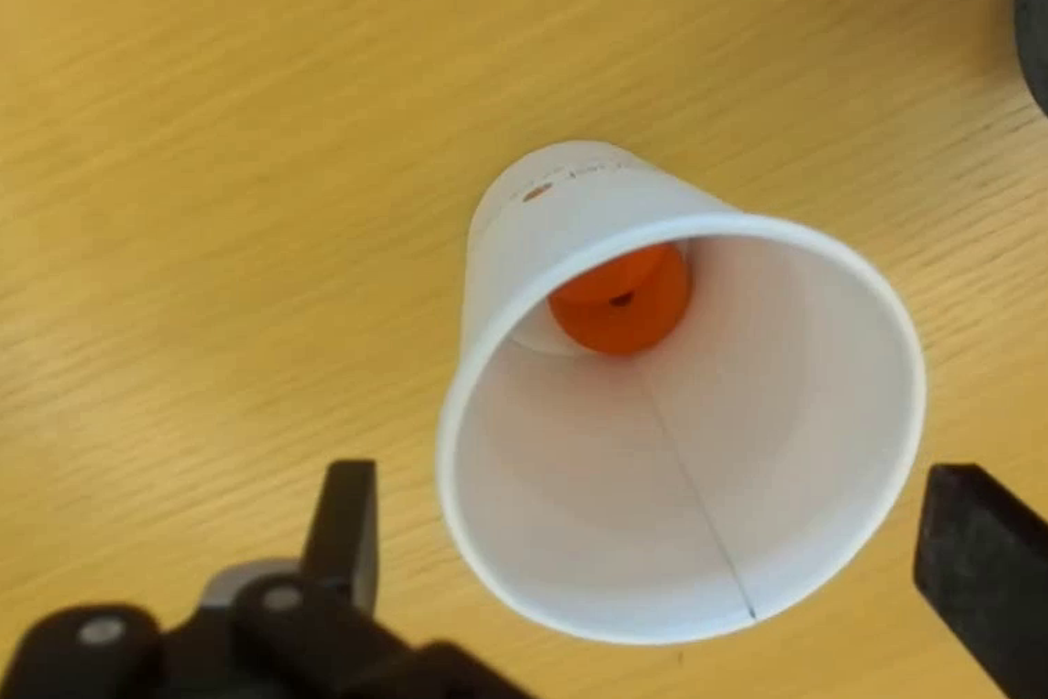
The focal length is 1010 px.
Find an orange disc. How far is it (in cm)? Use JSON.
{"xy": [619, 326], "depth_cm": 27.8}
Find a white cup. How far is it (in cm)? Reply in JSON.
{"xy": [674, 478], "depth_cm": 22.5}
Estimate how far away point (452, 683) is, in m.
0.093
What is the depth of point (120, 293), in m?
0.275
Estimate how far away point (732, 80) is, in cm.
26.2
